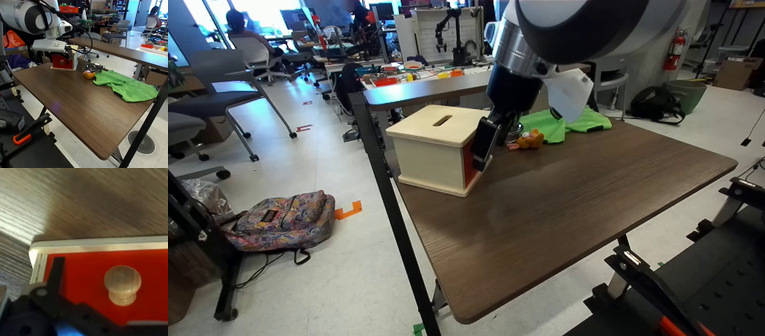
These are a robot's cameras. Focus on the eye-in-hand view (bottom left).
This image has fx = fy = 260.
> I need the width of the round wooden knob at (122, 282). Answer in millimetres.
about 23 millimetres
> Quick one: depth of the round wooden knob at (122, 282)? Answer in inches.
about 6.6 inches
